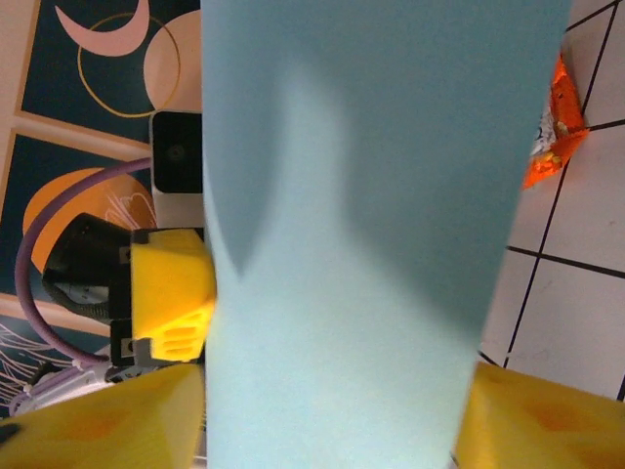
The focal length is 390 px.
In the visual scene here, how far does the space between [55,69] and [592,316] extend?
2.356 ft

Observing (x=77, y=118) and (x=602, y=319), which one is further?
(x=77, y=118)

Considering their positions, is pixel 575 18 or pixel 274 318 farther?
pixel 575 18

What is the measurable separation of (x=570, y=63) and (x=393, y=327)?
1.209 ft

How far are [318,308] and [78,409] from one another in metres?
0.048

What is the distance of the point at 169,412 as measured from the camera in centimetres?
7.3

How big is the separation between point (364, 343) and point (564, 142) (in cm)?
30.0

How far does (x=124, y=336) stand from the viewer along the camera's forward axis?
0.647 feet

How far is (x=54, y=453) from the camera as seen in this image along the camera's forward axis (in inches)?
2.30

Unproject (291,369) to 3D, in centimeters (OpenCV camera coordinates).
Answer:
(-0.4, 2.6, 7.5)

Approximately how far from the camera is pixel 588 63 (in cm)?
30.4

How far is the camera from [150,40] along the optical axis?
60.7 cm

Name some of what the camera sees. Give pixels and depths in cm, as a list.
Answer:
- red-and-yellow snack packet [556,132]: 29.6 cm

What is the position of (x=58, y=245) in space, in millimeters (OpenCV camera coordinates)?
(-161, 4, 243)

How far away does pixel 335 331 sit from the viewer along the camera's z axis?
0.070 m

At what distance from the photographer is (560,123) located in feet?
0.971

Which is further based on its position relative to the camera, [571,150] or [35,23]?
[35,23]

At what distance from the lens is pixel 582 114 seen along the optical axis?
0.972 ft
